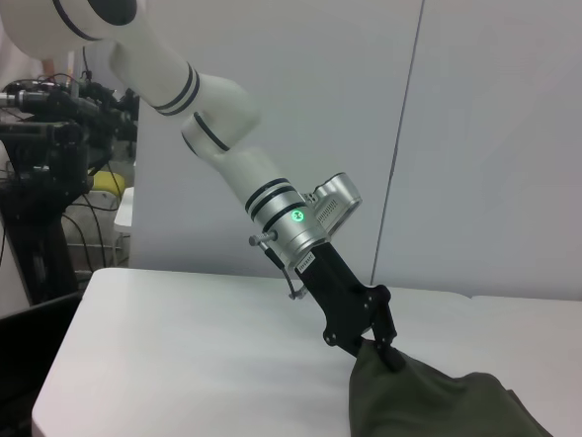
Find the difference in distance from the camera, point (31, 161) versus the shirt at pixel (442, 417). Tell me briefly. Depth difference is 1048 mm.
I need to know which of point (431, 292) and point (226, 169) is farther from the camera. Tell me briefly. Point (431, 292) is further.
Farther one, point (25, 142) or point (199, 317)? Tell me briefly. Point (25, 142) is further away.
Would point (108, 124) be more than 4000 mm from the camera in this shot? (Y/N) N
